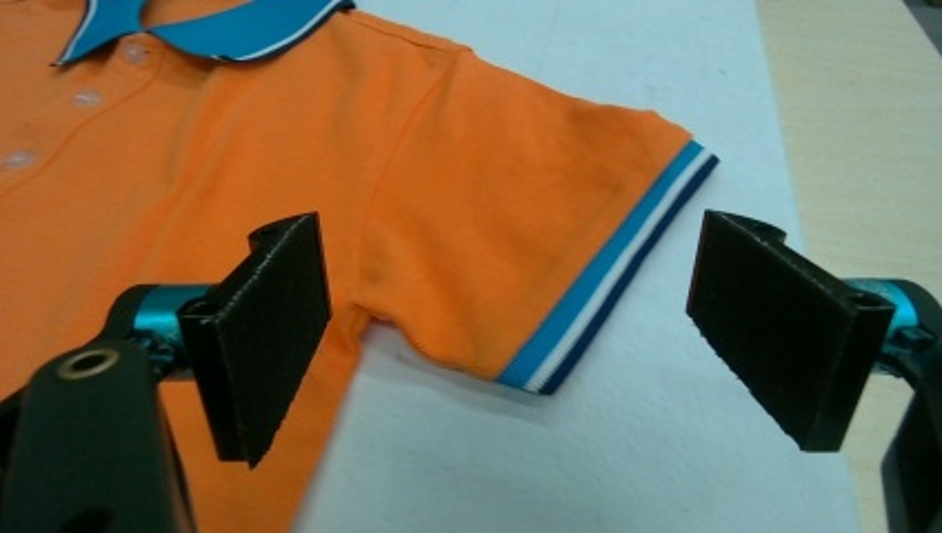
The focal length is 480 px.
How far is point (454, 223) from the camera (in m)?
0.199
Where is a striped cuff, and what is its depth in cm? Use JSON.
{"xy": [545, 360], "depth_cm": 15.5}
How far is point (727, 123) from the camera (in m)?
0.237
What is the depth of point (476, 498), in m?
0.136
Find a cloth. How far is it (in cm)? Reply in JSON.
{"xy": [496, 189], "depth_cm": 20.9}
